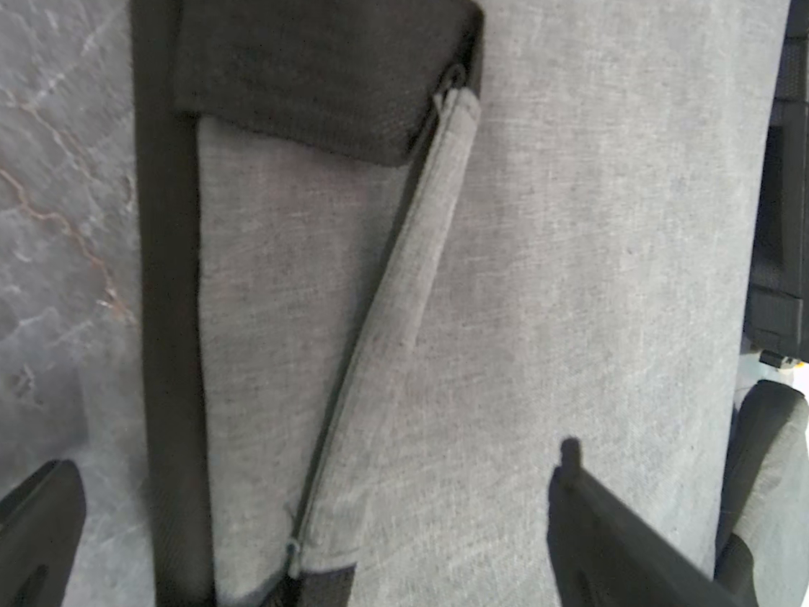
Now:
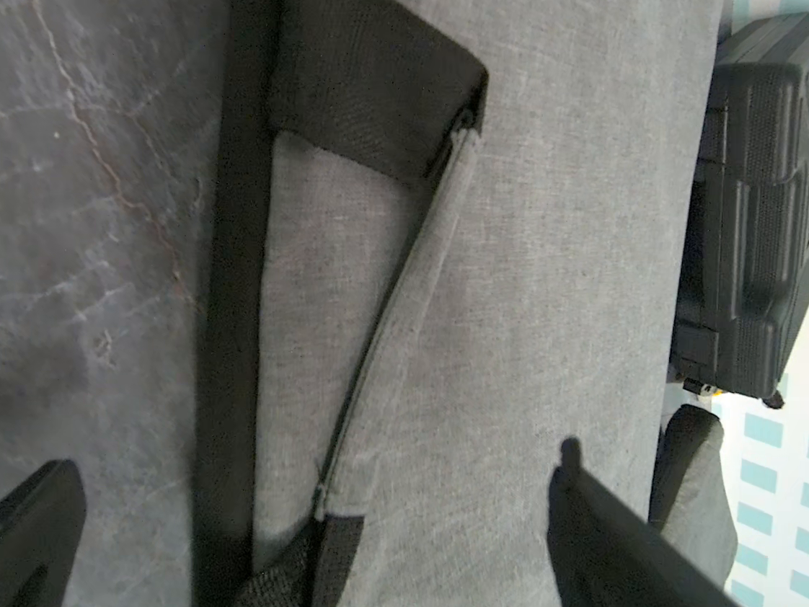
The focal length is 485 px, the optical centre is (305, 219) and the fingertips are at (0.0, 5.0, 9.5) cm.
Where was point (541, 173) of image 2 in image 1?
[567, 135]
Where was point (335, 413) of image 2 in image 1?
[310, 449]
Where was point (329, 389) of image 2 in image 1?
[299, 422]
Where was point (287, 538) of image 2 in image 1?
[255, 599]
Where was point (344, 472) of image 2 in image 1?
[322, 519]
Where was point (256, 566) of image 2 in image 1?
out of view
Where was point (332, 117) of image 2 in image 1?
[264, 89]
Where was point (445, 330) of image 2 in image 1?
[450, 335]
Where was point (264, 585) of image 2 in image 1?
out of view
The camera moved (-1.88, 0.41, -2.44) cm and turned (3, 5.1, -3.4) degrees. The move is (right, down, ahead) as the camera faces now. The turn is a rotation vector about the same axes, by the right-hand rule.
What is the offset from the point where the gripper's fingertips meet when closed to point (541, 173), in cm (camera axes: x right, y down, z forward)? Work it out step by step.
Same point in image 1: (567, 135)
Lens distortion: small
Without the rotation = (567, 135) rotated by (-3, -5.1, 3.4) degrees = (516, 178)
Shift in x = 516 − 541 = -25 px
Pixels from centre = 516 − 305 = 211 px
Depth = (focal length × move right − pixels from centre × move ahead) ÷ shift = (485 × (-1.88) − 211 × (-2.44)) ÷ (-25) = (-911.8 − (-514.84)) ÷ (-25) = -396.96 ÷ (-25) = 15.9 cm
Right of the camera = (x − centre x) × depth ÷ focal length = (541 − 305) × 15.9 ÷ 485 = 7.7 cm
Down from the camera = (y − centre y) × depth ÷ focal length = (173 − 219) × 15.9 ÷ 485 = -1.5 cm
Offset = (right, down, depth) − fingertips = (7.7, -1.5, 15.9) − (0.0, 5.0, 9.5) = (7.7, -6.5, 6.4) cm
Would closing now pinch that exact spot? no
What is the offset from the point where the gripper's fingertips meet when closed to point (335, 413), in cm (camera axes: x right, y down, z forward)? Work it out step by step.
Same point in image 1: (310, 449)
Lens distortion: small
Without the rotation = (310, 449) rotated by (-3, -5.1, 3.4) degrees = (251, 481)
Shift in x = 251 − 335 = -84 px
Pixels from centre = 251 − 305 = -54 px
Depth = (focal length × move right − pixels from centre × move ahead) ÷ shift = (485 × (-1.88) − (-54) × (-2.44)) ÷ (-84) = (-911.8 − 131.76) ÷ (-84) = -1043.56 ÷ (-84) = 12.4 cm
Right of the camera ≈ 0.8 cm
Down from the camera ≈ 4.6 cm
Offset = (right, down, depth) − fingertips = (0.8, 4.6, 12.4) − (0.0, 5.0, 9.5) = (0.8, -0.4, 2.9) cm
Would closing now pinch that exact spot? no
